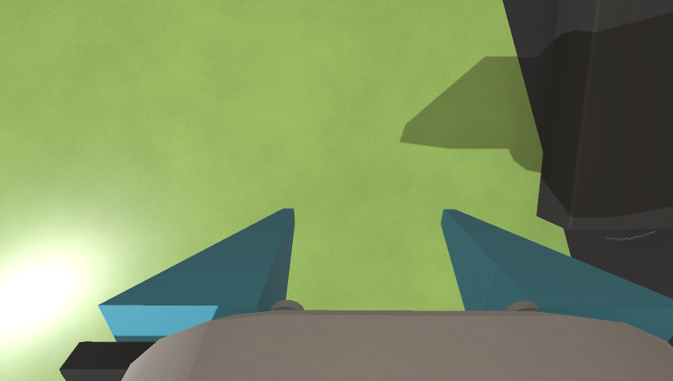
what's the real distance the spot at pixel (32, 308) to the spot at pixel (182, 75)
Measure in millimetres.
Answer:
127
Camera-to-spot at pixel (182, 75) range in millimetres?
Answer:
135
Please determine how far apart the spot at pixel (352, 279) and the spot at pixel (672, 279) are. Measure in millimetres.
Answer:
146
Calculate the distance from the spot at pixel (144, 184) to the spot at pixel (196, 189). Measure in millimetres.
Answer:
22
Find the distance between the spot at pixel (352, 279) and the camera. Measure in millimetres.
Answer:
153
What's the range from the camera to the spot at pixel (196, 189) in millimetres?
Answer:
144
